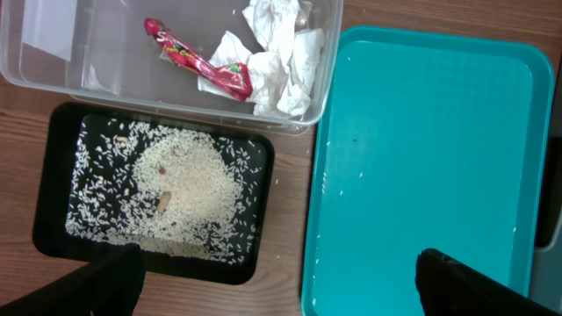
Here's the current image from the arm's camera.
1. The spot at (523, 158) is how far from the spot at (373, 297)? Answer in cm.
28.1
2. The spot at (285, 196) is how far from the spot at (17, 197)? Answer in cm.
35.6
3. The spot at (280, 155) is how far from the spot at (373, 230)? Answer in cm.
16.1
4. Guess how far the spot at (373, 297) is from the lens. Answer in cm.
38.7
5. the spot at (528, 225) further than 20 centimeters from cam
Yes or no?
Yes.
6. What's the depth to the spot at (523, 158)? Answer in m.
0.388
